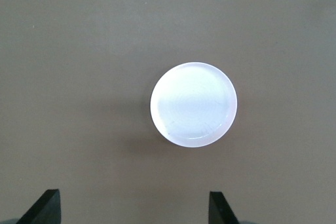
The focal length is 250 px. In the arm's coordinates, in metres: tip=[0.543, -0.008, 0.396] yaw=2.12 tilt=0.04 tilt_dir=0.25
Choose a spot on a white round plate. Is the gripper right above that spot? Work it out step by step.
White round plate: pixel (194, 104)
Going straight down, the gripper lands at: (149, 104)
Error right in the picture ≈ 0.097 m
Error up in the picture ≈ 0.000 m
Picture right, in the arm's axes = (cos(yaw), sin(yaw)) = (cos(2.12), sin(2.12)) = (-0.522, 0.853)
Picture up, in the arm's axes = (-sin(yaw), cos(yaw)) = (-0.853, -0.522)
Move = error right × picture right + error up × picture up = 0.097 × (-0.522, 0.853) + 0.000 × (-0.853, -0.522) = (-0.051, 0.083) m
Target = tip + move = (0.543, -0.008) + (-0.051, 0.083) = (0.492, 0.075) m
Distance to move = √((-0.051)² + 0.083²) = 0.097 m
Lined up (within 0.02 m)? 0.097 ≥ 0.02, so no
